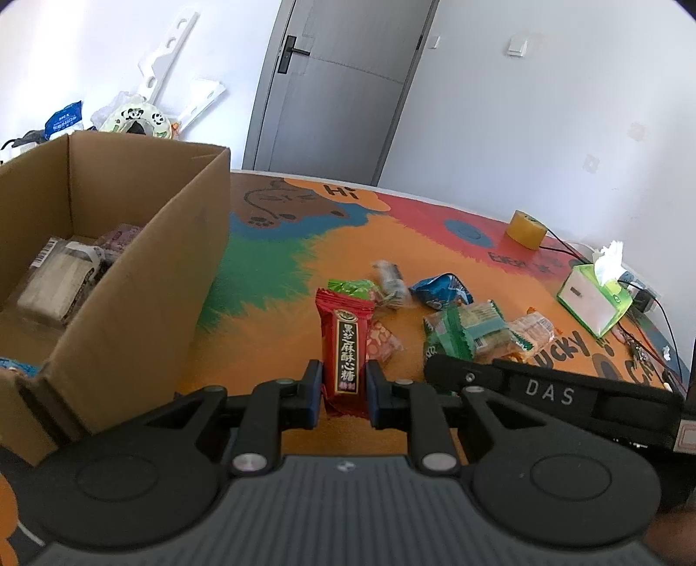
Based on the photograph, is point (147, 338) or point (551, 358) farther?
point (551, 358)

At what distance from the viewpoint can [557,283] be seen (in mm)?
470

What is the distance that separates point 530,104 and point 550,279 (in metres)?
0.894

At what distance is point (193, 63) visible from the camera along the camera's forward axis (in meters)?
1.282

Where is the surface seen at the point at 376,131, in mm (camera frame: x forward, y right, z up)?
(1881, 204, 1011)

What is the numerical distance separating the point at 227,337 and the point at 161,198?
0.393ft

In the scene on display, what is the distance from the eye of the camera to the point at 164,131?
4.016ft

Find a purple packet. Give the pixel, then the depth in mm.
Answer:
[124,235], 202 mm

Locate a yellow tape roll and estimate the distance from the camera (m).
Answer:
(525, 222), 0.564 m

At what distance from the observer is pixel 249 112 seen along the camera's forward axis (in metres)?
1.578

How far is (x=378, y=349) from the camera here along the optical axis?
0.653 feet

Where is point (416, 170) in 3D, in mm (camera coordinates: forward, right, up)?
(1677, 394, 665)

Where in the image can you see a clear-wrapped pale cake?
[57,279]

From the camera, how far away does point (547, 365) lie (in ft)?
0.912

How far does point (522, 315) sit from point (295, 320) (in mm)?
269

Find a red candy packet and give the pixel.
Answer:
(346,348)

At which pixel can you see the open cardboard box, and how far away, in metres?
(152,279), 0.107 metres

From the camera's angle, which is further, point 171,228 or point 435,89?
point 435,89

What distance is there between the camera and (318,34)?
1387mm

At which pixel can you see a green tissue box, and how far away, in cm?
(594,301), 35.5 cm

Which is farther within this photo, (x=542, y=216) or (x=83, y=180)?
(x=542, y=216)

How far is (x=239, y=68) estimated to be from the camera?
139.5cm

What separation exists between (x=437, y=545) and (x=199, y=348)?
0.615ft
